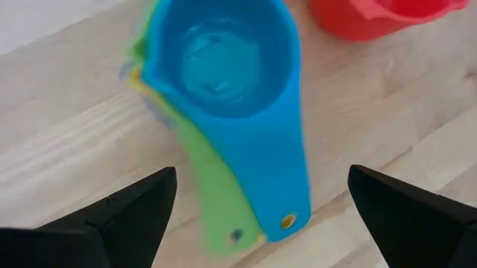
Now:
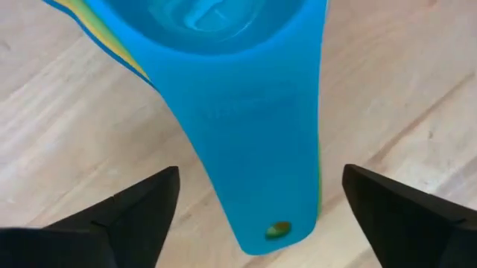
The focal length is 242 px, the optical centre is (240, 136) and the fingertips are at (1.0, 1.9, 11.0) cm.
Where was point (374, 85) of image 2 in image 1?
[342, 145]
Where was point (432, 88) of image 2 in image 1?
[383, 154]
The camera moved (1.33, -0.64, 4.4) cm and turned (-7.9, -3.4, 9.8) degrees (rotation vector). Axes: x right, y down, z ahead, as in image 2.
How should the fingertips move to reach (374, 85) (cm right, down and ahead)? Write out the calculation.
Same point in image 1: (342, 145)
Lens distortion: small
Corrected for the turn = (342, 145) rotated by (7.9, 3.4, -9.8) degrees = (358, 92)
Parallax in x = 358 − 374 = -16 px
Pixels from centre = 358 − 240 = 118 px
Depth = (focal length × move right − pixels from centre × move ahead) / parallax = (242 × 1.33 − 118 × 4.4) / (-16) = (321.86 − 519.2) / (-16) = -197.34 / (-16) = 12.3 cm
Right of the camera = (x − centre x) × depth / focal length = (374 − 240) × 12.3 / 242 = 6.8 cm
Down from the camera = (y − centre y) × depth / focal length = (85 − 136) × 12.3 / 242 = -2.6 cm
Offset = (right, down, depth) − fingertips = (6.8, -2.6, 12.3) − (1.0, 1.9, 11.0) = (5.8, -4.5, 1.3) cm
Between the fingers? no
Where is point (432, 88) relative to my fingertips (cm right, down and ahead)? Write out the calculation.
Same point in image 1: (383, 154)
Lens distortion: small
Corrected for the turn = (383, 154) rotated by (7.9, 3.4, -9.8) degrees = (402, 94)
Parallax in x = 402 − 432 = -30 px
Pixels from centre = 402 − 240 = 162 px
Depth = (focal length × move right − pixels from centre × move ahead) / parallax = (242 × 1.33 − 162 × 4.4) / (-30) = (321.86 − 712.8) / (-30) = -390.94 / (-30) = 13.0 cm
Right of the camera ≈ 10.5 cm
Down from the camera ≈ -2.6 cm
Offset = (right, down, depth) − fingertips = (10.5, -2.6, 13.0) − (1.0, 1.9, 11.0) = (9.5, -4.5, 2.0) cm
Between the fingers? no
